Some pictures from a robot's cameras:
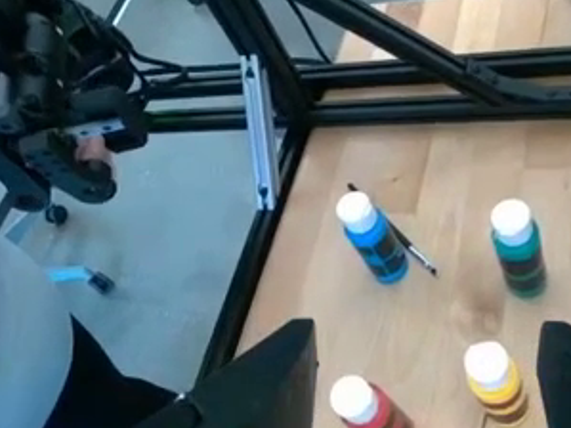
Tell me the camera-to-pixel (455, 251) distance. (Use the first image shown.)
About 527 mm.
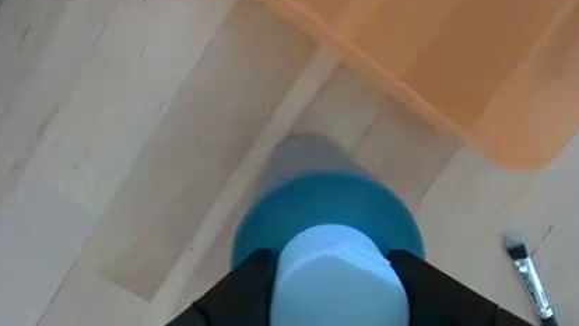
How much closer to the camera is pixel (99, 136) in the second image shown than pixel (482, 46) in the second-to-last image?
412 mm.
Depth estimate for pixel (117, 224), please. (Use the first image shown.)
About 2044 mm.
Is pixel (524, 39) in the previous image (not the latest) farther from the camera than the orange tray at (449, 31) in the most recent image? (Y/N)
Y.
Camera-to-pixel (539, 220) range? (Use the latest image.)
About 254 mm.
